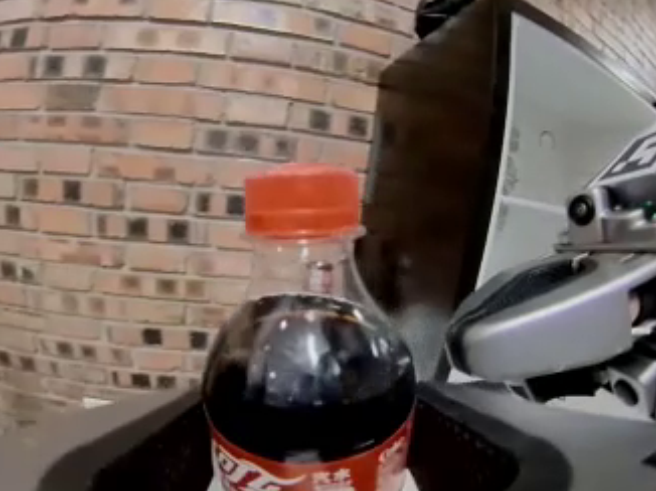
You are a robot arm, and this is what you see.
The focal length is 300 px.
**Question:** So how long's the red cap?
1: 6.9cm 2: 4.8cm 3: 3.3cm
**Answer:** 3

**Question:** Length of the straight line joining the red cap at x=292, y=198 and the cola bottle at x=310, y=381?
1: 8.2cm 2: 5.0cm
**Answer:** 2

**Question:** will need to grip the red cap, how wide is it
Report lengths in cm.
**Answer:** 2.0cm.

